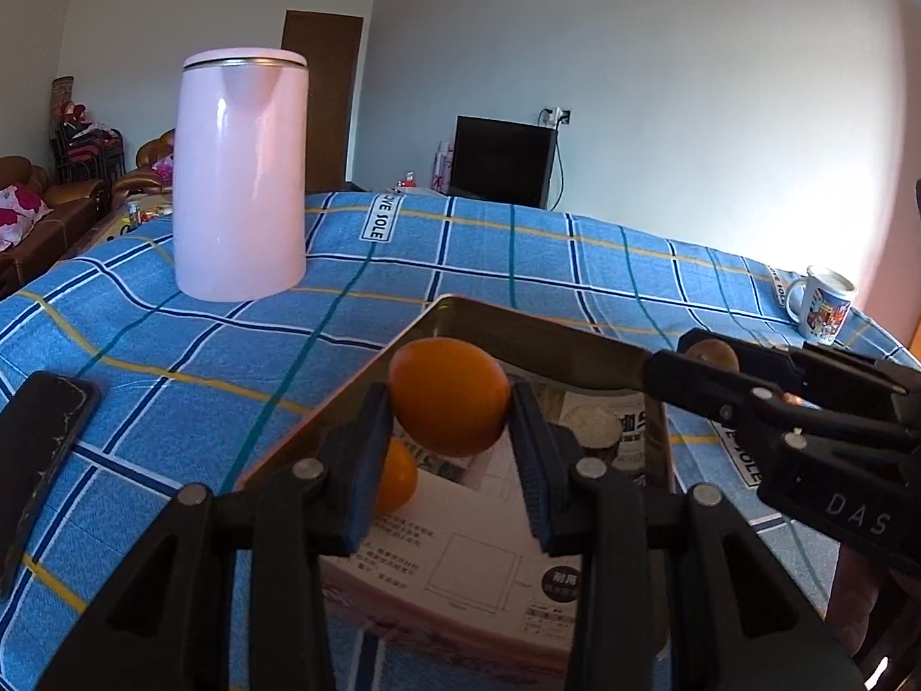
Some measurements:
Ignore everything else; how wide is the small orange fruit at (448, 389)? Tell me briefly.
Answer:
It measures about 3.5 centimetres.
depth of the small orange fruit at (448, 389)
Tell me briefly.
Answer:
Maybe 10.6 centimetres.
